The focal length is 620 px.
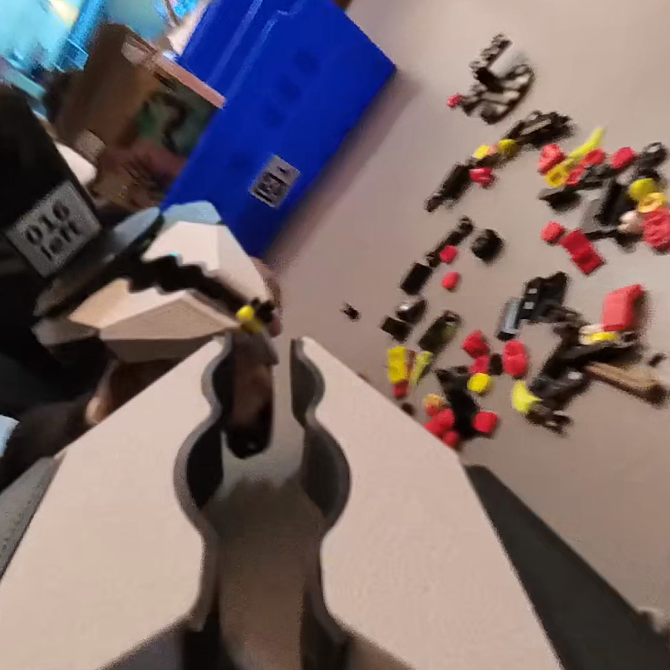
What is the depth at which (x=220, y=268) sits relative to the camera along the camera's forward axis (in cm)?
19.7

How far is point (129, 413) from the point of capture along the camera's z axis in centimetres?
10.1

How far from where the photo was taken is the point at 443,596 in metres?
0.073

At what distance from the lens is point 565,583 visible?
7.6cm

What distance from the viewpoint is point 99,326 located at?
21.3cm

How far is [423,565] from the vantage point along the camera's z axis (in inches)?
3.01

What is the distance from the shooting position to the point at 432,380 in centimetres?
28.0

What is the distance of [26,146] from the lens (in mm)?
263
